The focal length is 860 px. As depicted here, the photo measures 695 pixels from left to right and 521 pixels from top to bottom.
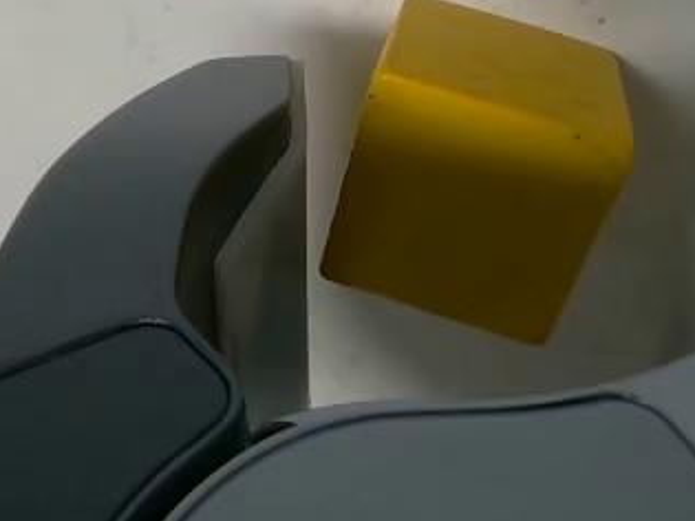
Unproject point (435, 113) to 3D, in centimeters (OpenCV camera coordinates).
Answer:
(1.2, -2.1, 12.0)

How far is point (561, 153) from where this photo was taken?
0.392ft

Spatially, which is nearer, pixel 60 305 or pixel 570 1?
pixel 60 305

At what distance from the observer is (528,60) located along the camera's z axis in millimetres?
136

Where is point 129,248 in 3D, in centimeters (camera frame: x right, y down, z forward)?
(-2.2, -0.1, 8.4)

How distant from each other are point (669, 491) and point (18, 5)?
0.508ft

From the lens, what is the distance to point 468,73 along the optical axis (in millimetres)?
126

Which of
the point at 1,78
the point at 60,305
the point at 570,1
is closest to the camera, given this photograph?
the point at 60,305

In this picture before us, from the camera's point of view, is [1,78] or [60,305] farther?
[1,78]

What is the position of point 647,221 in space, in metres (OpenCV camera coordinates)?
(0.058, -0.008, 0.172)

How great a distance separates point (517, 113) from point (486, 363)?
92 mm

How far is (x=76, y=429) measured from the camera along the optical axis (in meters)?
0.069

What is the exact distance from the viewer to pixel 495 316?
133 millimetres

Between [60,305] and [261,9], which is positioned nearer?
[60,305]

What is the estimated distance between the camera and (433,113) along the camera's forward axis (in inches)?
4.73

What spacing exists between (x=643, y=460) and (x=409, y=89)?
0.226 ft

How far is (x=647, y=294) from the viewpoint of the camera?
0.596 feet

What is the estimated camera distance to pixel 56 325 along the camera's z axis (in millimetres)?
77

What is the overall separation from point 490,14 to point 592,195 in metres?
0.047

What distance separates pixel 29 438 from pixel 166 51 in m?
0.116

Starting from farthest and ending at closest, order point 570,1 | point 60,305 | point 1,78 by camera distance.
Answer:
point 1,78
point 570,1
point 60,305

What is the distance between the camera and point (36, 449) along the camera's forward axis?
2.67 inches

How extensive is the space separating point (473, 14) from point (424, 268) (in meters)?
0.049
